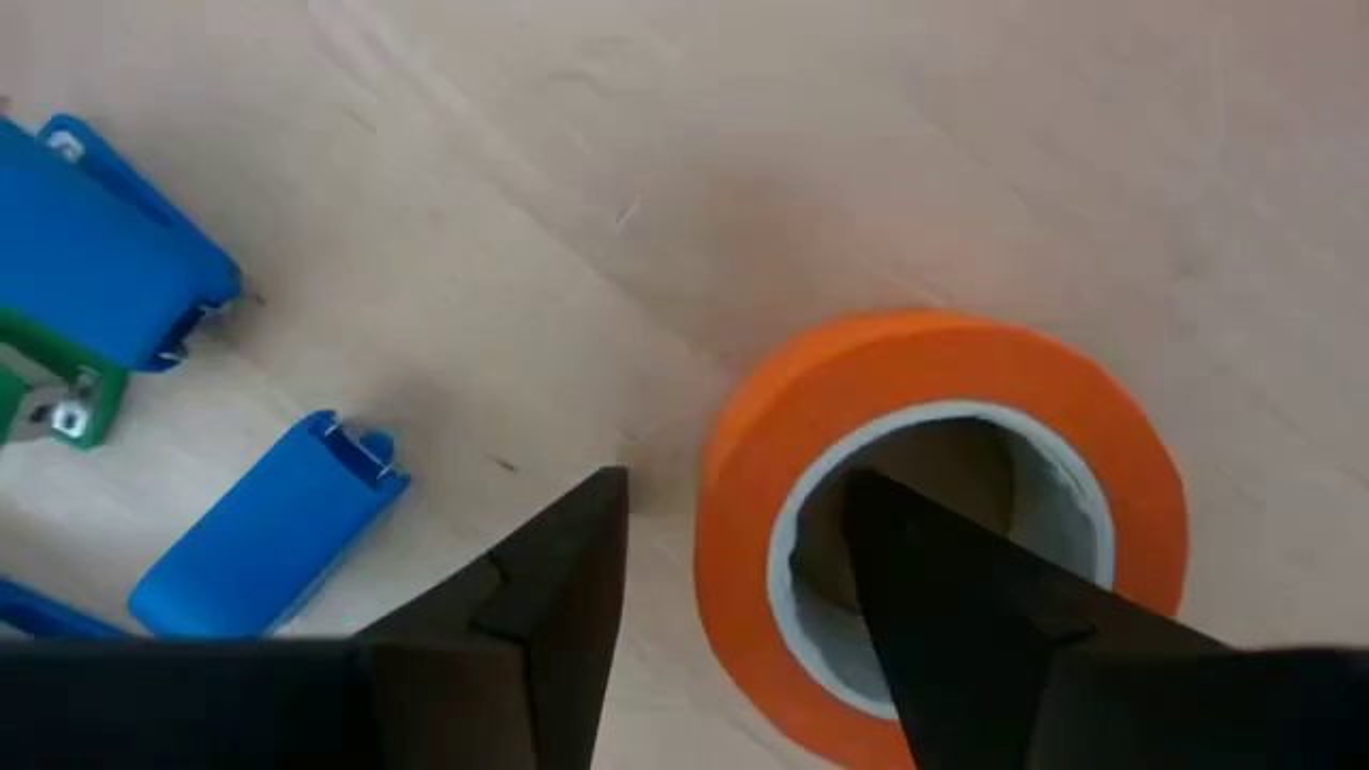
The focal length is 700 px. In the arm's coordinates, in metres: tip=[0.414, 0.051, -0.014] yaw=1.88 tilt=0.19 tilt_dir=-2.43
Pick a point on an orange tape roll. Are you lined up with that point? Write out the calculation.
Orange tape roll: at (882, 373)
Spot straight below the gripper: (748, 502)
Offset right in the image ≈ 0.015 m
Offset up in the image ≈ 0.025 m
Image right, in the arm's axes = (cos(yaw), sin(yaw)) = (cos(1.88), sin(1.88)) = (-0.304, 0.953)
Image up, in the arm's axes = (-sin(yaw), cos(yaw)) = (-0.953, -0.304)
Move = offset right × image right + offset up × image up = 0.015 × (-0.304, 0.953) + 0.025 × (-0.953, -0.304) = (-0.028, 0.007) m
Target = tip + move = (0.414, 0.051) + (-0.028, 0.007) = (0.386, 0.058) m
Length of the move = √((-0.028)² + 0.007²) = 0.029 m
Lined up (within 0.02 m)? 0.029 ≥ 0.02, so no
